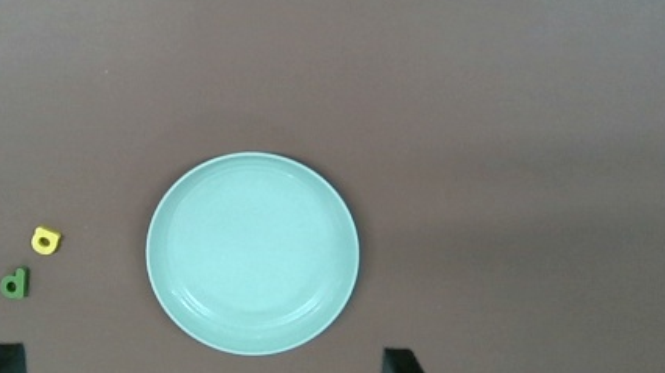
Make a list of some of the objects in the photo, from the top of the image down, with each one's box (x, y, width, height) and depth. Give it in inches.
- turquoise plate: [147, 153, 212, 203], 23.0 in
- yellow letter: [31, 226, 31, 30], 23.6 in

